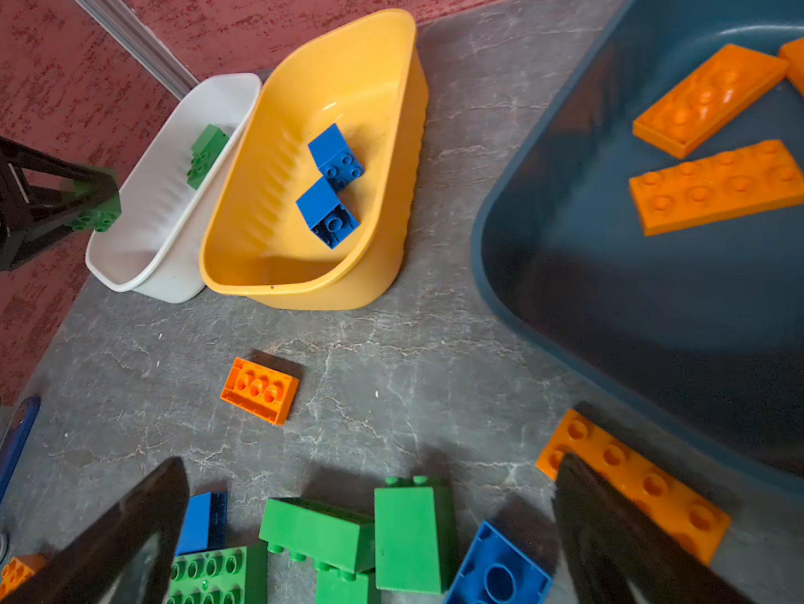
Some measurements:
If the aim is to nudge the small orange brick at (739, 74) so it ends up further from the blue brick at (499, 580), should the gripper contact the small orange brick at (739, 74) on its right or left side from the camera's perspective?
left
If a vertical crop line were drawn between the green brick at (417, 557) and the small orange brick at (739, 74), which side, right or left, should you keep to retain the green brick at (417, 557)?
left
Scanning the camera image from right to left, does the blue brick at (499, 580) show up earlier than the gripper?
yes
Which side of the photo, bottom or top, should a crop start from so that the blue brick at (499, 580) disappears before the small orange brick at (739, 74)?
bottom
